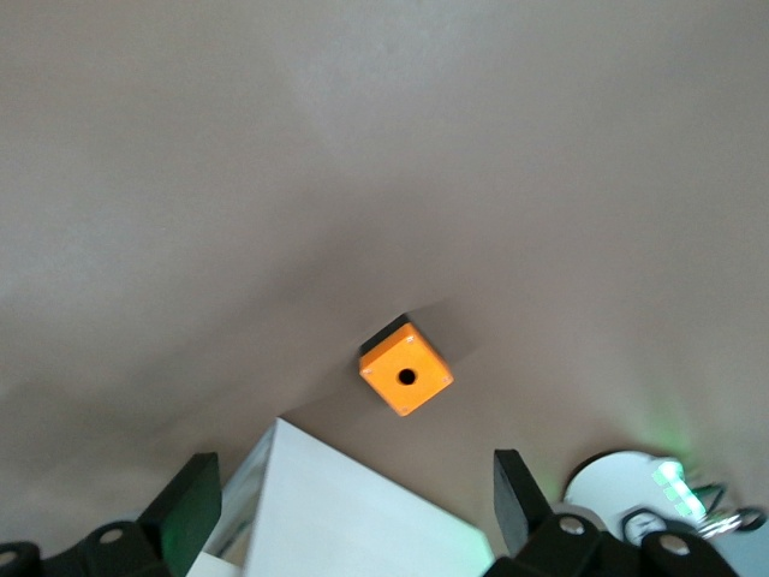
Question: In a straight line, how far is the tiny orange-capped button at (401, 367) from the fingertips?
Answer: around 34.7 centimetres

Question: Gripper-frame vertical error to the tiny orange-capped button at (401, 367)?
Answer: down by 6.4 centimetres

